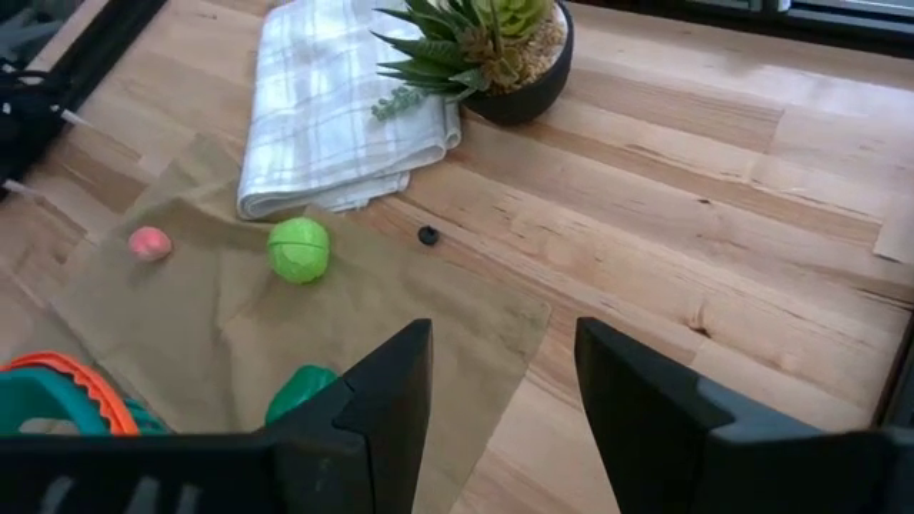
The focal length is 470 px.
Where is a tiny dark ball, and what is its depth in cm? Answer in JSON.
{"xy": [430, 234], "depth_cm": 36.6}
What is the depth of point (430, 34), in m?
0.31
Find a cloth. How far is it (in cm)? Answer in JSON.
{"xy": [332, 157], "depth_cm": 40.1}
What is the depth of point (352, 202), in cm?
39.9
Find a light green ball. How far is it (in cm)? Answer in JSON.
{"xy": [300, 237], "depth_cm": 36.1}
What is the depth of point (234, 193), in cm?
43.7
